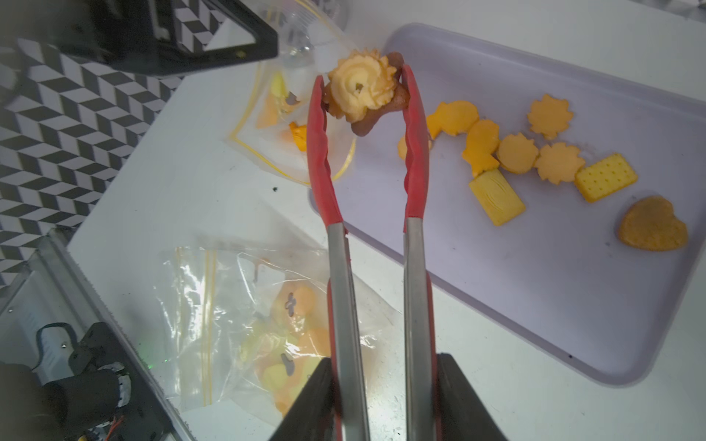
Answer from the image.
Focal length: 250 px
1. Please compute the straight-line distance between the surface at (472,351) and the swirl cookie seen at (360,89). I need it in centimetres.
around 24.3 centimetres
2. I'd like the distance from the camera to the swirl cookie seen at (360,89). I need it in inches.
around 4.9 inches
